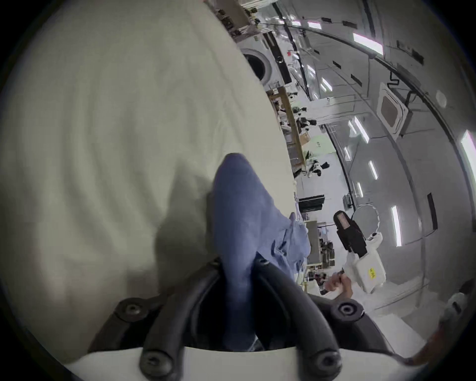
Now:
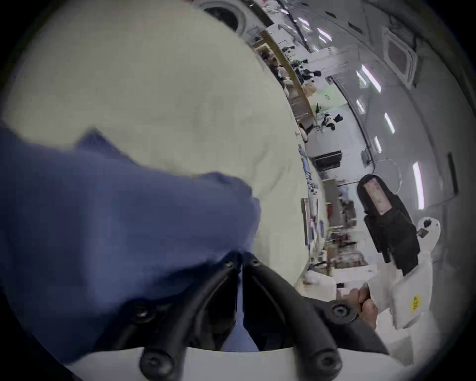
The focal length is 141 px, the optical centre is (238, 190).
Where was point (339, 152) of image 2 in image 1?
[322, 196]
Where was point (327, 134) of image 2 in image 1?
[313, 179]
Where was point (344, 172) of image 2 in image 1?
[325, 215]
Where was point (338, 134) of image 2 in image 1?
[323, 179]
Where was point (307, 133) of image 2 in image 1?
[295, 176]
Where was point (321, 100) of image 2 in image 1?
[312, 147]
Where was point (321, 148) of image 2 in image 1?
[305, 192]
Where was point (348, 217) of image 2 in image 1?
[326, 257]
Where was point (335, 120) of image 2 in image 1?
[322, 167]
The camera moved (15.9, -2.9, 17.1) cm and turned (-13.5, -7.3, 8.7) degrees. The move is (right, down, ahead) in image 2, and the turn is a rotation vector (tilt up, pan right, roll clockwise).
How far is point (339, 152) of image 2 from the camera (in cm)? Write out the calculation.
Match in image 1: (322, 196)
Lens distortion: too large to triangulate
Depth: about 409.4 cm
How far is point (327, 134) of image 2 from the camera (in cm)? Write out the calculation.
Match in image 1: (313, 179)
Lens distortion: too large to triangulate
Depth: about 418.0 cm
